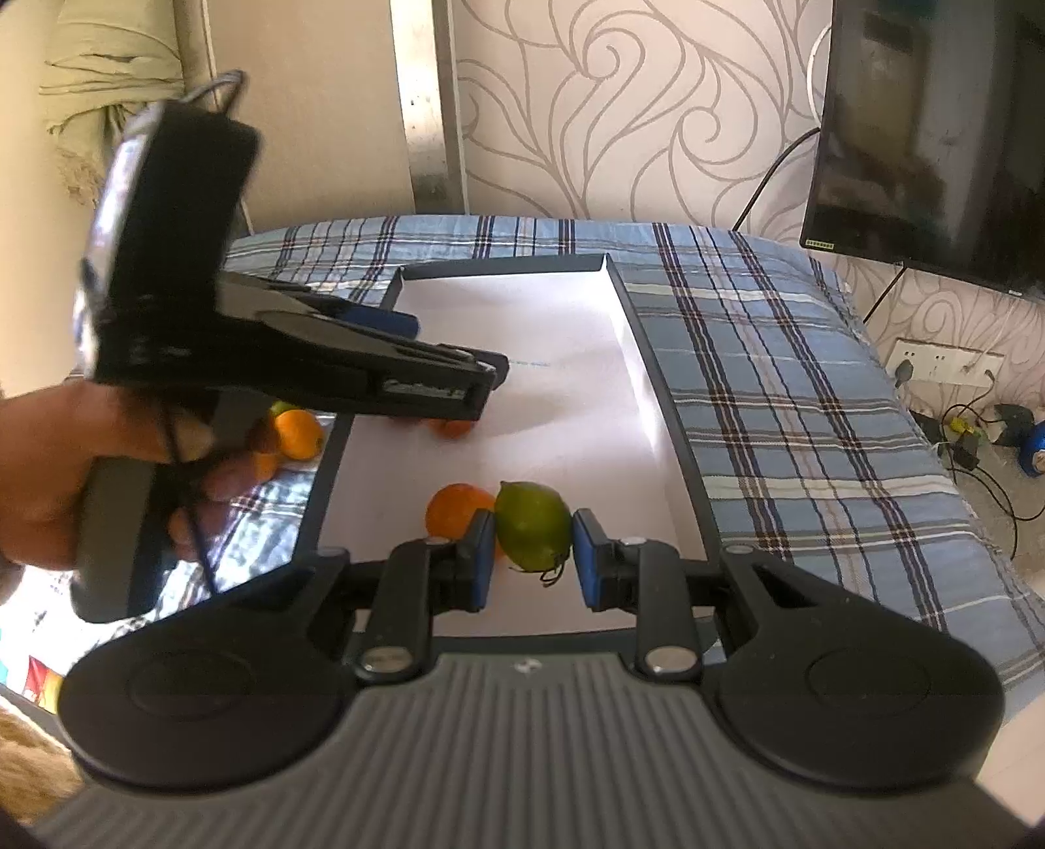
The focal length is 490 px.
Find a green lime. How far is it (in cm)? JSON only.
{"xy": [531, 514], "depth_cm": 13.5}
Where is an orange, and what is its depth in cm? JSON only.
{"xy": [299, 428], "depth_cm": 26.4}
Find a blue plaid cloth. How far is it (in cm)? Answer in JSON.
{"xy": [818, 467], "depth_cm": 25.4}
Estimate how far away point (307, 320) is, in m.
0.140
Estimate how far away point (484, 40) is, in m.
0.473
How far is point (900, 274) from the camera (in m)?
0.573
